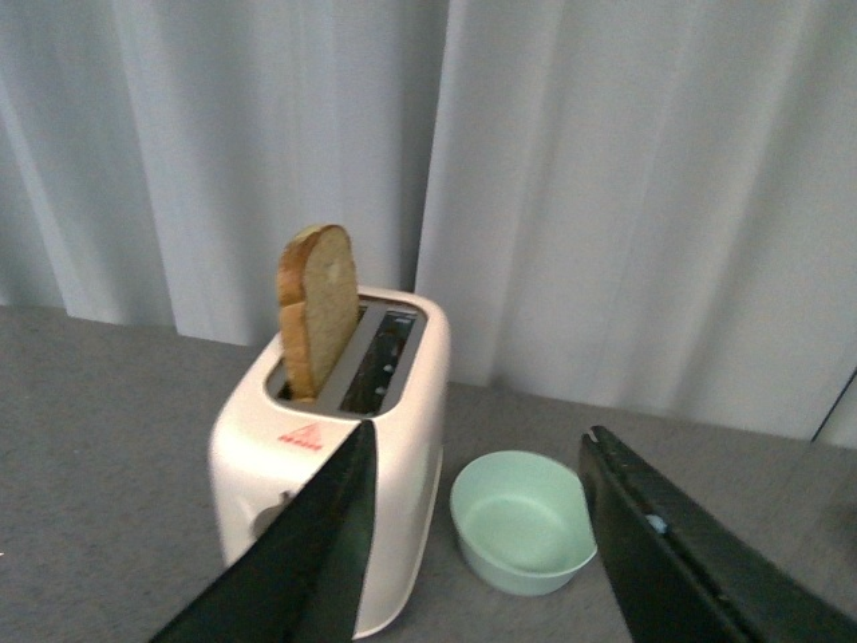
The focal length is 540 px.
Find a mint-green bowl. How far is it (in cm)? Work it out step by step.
Pixel: (516, 503)
Edge pixels: (505, 451), (540, 594)
Apparent size = √((540 - 505)² + (594 - 451)²) = 147 px
True size ≈ 12.0 cm
Depth = focal length × true size / apparent size = 540 × 12.0 / 147 = 44.1 cm
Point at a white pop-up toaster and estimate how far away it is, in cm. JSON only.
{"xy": [272, 442], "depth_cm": 28.5}
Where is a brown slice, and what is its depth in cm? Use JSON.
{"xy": [316, 275], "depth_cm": 34.0}
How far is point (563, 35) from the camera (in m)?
0.44
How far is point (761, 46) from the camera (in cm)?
42.2
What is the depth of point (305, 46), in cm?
46.3
